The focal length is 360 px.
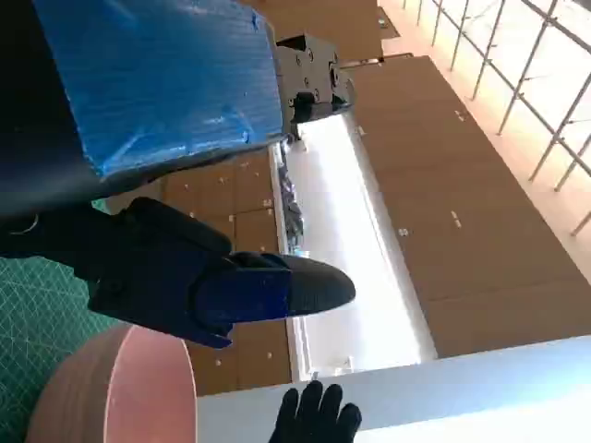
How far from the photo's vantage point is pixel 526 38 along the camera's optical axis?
9.298 feet

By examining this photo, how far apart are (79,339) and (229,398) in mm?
784

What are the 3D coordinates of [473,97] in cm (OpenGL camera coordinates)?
(158.2, 111.8, -317.6)

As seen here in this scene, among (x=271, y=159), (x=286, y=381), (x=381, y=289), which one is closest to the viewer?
(x=286, y=381)

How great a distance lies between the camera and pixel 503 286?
183.0 centimetres

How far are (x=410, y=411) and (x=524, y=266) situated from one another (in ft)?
4.355

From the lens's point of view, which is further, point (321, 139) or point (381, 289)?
point (321, 139)

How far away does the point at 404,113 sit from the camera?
2768 mm

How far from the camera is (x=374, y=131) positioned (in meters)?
2.684

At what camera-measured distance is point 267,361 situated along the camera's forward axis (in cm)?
175.4

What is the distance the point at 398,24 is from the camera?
4.074 m

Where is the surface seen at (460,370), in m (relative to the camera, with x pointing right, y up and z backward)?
(0.458, -0.405, -0.990)

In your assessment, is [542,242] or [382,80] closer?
[542,242]

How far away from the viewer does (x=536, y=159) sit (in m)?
2.640

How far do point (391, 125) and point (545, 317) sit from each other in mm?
1612

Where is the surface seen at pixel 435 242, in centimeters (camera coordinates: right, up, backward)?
(79.9, -10.5, -204.5)

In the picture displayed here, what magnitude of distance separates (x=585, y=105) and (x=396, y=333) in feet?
6.702

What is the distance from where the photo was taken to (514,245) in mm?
1967

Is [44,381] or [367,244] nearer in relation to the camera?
[44,381]

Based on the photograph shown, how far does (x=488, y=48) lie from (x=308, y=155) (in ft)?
6.062

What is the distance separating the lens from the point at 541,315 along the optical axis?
172.4cm

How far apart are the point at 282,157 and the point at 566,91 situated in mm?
2105

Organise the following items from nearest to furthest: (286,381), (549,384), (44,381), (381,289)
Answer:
(44,381) < (549,384) < (286,381) < (381,289)
